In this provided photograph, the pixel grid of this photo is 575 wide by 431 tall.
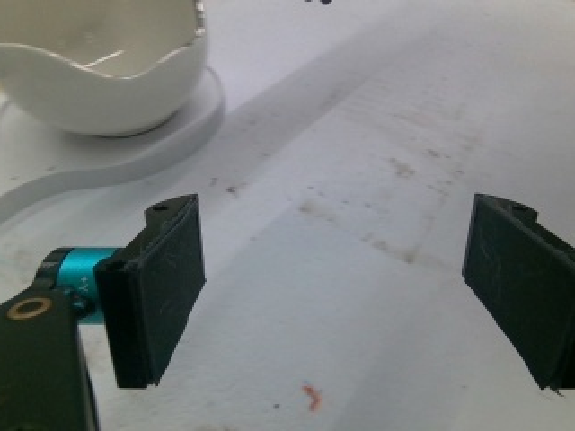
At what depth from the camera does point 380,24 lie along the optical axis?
0.424m

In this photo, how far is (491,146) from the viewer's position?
28.2cm

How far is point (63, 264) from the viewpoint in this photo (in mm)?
78

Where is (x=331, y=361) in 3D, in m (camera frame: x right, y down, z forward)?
(0.021, 0.068, 0.180)

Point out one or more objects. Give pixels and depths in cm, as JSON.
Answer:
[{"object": "bowl", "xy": [90, 72], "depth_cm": 21.3}]

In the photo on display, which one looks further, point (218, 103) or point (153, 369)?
point (218, 103)

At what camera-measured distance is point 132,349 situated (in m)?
0.072

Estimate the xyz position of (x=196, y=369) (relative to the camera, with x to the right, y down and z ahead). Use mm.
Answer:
(-41, 70, 180)

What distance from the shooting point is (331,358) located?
0.181 m

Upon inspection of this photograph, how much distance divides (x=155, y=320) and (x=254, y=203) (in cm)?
17.5

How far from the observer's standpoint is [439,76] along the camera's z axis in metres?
0.349

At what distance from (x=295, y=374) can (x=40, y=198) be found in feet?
0.645

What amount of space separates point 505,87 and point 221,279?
29.8 centimetres

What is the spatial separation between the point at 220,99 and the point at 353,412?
24.0 cm

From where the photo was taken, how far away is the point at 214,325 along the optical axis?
19.4 cm

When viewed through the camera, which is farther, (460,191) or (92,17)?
(92,17)

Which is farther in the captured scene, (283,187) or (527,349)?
(283,187)

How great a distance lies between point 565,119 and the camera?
304 mm
